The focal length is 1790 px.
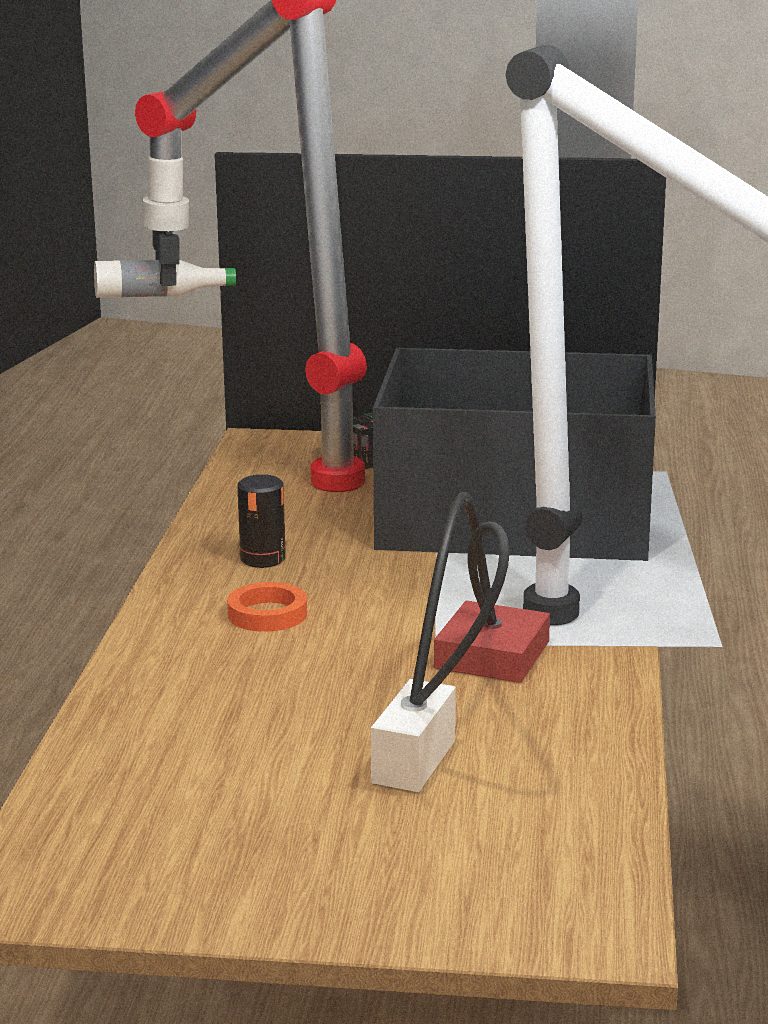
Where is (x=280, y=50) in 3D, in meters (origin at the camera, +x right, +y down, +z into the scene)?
(-0.342, -1.523, 5.921)

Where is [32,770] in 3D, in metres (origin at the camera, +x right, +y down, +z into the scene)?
(-0.403, 0.296, 2.055)

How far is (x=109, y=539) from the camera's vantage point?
14.994 ft

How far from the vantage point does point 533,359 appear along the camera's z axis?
2.292 metres

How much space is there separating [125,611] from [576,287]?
3.368 ft

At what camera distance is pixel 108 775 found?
6.705 ft

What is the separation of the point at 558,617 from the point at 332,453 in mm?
607

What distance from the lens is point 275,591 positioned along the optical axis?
246.8cm

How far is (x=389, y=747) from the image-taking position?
199.3 cm

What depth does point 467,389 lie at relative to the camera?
111.86 inches

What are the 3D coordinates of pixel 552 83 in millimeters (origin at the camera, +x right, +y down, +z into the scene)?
(202, -514, 2152)

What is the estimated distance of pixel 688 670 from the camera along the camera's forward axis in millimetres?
3871

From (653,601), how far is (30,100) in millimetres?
3994

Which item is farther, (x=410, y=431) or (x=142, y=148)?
(x=142, y=148)

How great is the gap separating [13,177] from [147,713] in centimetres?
397.2

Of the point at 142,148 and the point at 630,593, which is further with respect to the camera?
the point at 142,148

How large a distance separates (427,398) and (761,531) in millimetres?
1967

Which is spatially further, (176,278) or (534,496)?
(176,278)

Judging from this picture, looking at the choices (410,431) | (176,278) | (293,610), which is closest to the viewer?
(293,610)

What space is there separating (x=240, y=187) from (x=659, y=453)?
7.786 feet

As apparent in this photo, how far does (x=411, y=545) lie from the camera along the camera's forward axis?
263.3 cm

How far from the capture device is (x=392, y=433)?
2.572m

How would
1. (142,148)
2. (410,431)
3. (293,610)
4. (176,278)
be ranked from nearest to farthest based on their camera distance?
(293,610)
(410,431)
(176,278)
(142,148)
